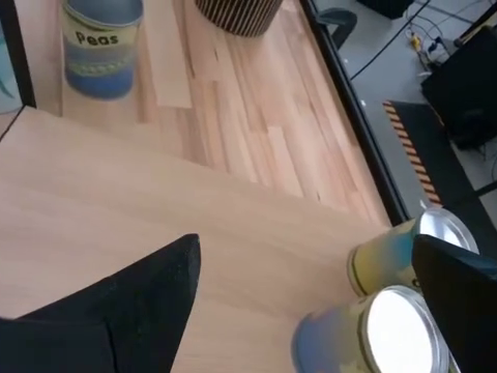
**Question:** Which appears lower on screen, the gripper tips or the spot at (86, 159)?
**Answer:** The gripper tips

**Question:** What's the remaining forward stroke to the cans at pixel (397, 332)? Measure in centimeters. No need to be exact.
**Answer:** Around 8 cm

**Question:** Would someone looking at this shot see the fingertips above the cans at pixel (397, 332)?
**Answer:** Yes

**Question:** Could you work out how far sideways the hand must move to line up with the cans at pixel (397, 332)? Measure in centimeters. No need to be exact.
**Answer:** 7 cm right

